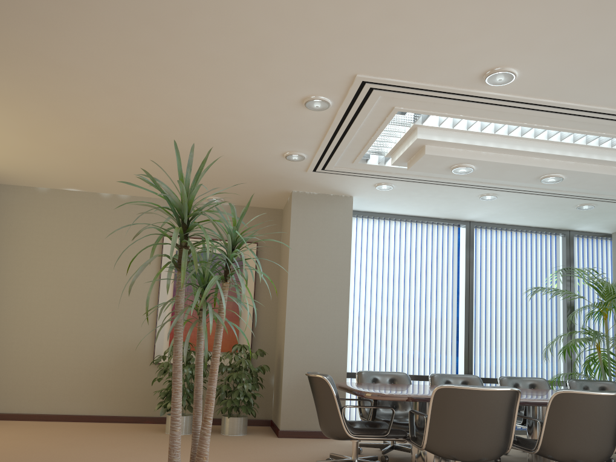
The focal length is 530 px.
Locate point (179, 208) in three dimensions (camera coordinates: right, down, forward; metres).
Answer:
(-0.63, -0.11, 2.66)

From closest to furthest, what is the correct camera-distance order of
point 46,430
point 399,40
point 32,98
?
1. point 399,40
2. point 32,98
3. point 46,430

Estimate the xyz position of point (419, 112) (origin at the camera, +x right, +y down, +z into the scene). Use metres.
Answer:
(0.92, -0.97, 4.51)

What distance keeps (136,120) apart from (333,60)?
2071mm

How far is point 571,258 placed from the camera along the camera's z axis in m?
8.03

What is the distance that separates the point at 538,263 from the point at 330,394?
5085mm

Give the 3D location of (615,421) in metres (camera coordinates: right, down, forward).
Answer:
(2.23, 1.38, 3.75)

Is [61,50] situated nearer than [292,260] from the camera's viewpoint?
Yes

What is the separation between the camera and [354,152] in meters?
5.46

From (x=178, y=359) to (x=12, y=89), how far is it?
3.14 m

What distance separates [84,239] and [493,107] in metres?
5.38

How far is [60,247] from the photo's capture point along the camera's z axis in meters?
7.08

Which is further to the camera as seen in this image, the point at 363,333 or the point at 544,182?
the point at 363,333

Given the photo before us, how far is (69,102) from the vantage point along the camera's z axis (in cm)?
466

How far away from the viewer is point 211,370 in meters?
2.60

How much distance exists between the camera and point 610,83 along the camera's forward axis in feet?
12.9

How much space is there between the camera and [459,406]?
3.61 meters

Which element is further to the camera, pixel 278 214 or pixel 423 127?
pixel 278 214

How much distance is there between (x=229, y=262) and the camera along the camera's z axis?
106 inches

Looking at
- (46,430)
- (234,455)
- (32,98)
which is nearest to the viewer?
(32,98)

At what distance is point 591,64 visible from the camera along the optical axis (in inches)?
147

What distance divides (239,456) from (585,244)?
20.5ft

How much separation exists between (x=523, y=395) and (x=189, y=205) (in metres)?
3.31
